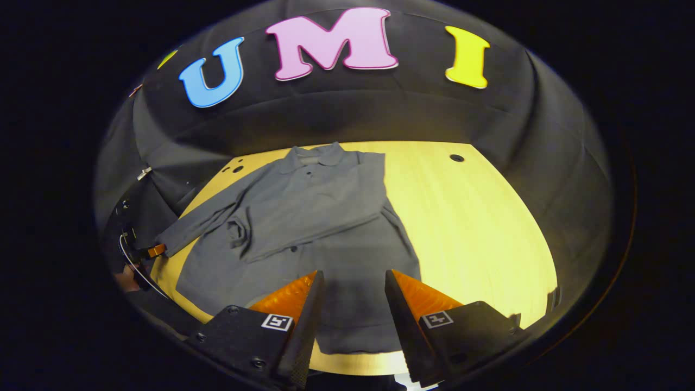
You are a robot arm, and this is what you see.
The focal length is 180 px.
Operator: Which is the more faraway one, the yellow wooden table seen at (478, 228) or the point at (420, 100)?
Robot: The point at (420, 100) is further.
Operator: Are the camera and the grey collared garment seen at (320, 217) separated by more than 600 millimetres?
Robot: no
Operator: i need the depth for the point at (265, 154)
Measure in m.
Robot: Roughly 0.673 metres.
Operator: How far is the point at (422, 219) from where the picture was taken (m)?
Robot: Roughly 0.329 metres.
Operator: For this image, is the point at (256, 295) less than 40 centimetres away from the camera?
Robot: yes
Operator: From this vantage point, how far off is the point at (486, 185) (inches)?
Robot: The camera is 14.8 inches from the point at (486, 185).
